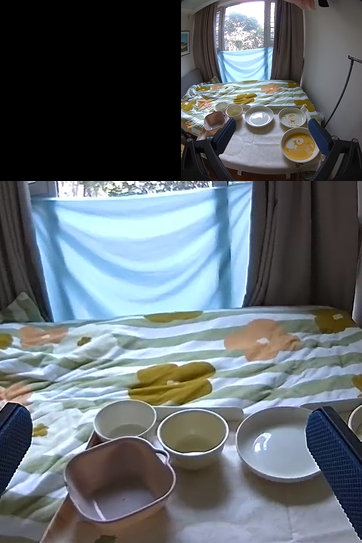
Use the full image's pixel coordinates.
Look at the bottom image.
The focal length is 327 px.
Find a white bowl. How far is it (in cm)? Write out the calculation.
Pixel: (125, 421)
Endpoints: (94, 422), (156, 415)
Apparent span = sqrt((156 - 94)**2 + (422 - 415)**2) = 62 px
Physical span ~ 11.4 cm
Distance from the camera = focal length * physical span / apparent span = 327 * 11.4 / 62 = 60.1 cm
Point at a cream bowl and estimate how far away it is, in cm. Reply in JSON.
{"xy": [193, 437], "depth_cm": 54.1}
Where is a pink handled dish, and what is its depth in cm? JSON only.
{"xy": [120, 484], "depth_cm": 47.1}
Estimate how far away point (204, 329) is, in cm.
134.0
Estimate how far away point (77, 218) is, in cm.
164.2
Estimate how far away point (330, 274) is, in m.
1.508
